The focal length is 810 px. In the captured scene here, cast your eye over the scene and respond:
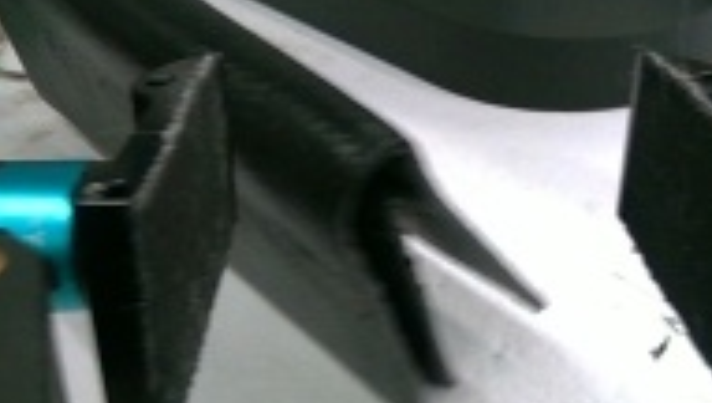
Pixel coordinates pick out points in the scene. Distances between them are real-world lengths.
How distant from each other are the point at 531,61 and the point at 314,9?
0.334ft

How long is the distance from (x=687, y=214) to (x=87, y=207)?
0.07 m

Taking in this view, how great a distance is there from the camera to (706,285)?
0.307 ft

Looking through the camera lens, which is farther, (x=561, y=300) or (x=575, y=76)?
(x=575, y=76)

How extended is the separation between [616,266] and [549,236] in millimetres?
21

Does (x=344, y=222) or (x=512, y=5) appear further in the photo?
(x=512, y=5)

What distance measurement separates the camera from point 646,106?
10.7 cm

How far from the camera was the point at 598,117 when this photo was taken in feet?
0.91

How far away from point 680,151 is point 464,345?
0.399 ft

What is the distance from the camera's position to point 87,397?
20.9 centimetres

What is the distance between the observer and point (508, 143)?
0.27 meters

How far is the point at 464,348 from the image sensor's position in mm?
210

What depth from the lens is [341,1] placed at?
1.029ft

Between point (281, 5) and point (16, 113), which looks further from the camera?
point (281, 5)

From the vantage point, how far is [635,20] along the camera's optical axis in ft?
1.06

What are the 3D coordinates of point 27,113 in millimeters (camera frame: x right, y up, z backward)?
(-126, 34, -311)

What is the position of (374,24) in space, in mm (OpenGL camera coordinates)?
(7, 68, -306)

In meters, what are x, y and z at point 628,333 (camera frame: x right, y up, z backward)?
(0.070, -0.034, -0.208)

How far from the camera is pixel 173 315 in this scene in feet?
0.28

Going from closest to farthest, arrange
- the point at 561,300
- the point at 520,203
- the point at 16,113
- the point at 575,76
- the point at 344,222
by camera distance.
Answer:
the point at 344,222 → the point at 561,300 → the point at 520,203 → the point at 575,76 → the point at 16,113

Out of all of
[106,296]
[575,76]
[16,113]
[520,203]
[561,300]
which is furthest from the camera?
[16,113]

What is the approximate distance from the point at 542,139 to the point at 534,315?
76 mm

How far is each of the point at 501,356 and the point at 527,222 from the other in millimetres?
50
